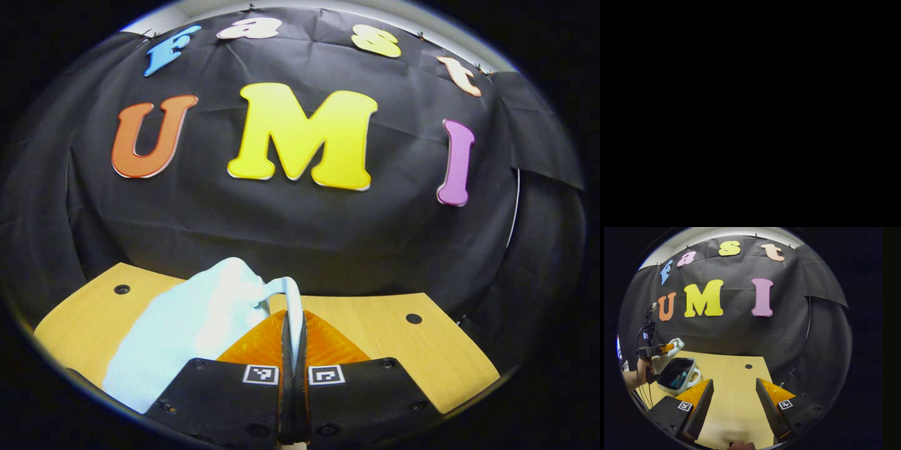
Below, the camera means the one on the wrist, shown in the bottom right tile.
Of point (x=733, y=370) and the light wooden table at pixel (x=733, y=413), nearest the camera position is the light wooden table at pixel (x=733, y=413).
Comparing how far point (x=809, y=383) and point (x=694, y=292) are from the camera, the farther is point (x=809, y=383).
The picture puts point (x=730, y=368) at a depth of 0.694 meters.
